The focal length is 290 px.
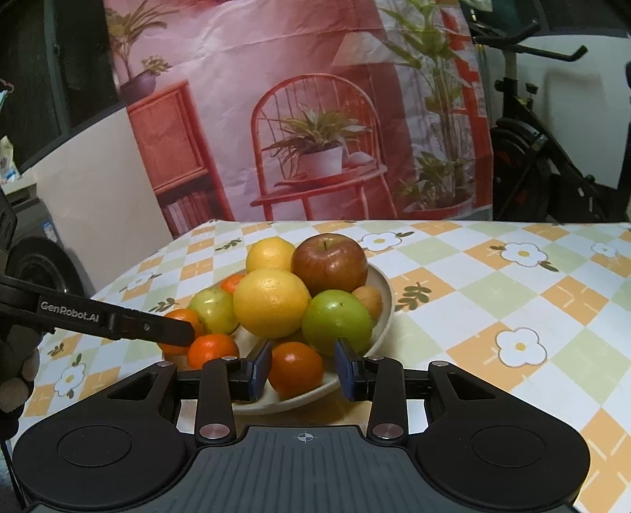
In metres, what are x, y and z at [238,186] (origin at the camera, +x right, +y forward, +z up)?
(-0.190, 0.849, 0.271)

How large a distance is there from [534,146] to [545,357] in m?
1.06

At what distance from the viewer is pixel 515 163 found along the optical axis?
35.05 inches

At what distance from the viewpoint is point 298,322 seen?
214 mm

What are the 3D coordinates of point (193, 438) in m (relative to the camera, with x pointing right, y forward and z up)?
(-0.024, 0.056, -0.037)

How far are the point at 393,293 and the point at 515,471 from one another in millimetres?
181

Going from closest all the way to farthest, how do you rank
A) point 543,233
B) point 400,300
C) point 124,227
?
point 400,300
point 543,233
point 124,227

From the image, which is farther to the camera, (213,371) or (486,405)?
(213,371)

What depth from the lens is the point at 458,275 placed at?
0.25m

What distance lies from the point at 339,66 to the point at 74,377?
0.98 meters

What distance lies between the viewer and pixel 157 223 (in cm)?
112.4

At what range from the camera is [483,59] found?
0.80 m

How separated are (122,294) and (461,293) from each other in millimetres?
483

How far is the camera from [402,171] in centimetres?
92.7

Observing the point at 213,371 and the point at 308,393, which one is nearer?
the point at 213,371

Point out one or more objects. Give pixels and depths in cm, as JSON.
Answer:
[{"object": "red apple", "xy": [329, 263], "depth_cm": 22.7}, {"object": "beige plate", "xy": [385, 294], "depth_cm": 22.4}, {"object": "printed backdrop", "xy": [316, 118], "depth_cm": 80.2}]

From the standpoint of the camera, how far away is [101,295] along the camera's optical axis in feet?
1.49

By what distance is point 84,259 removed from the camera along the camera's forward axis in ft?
3.61
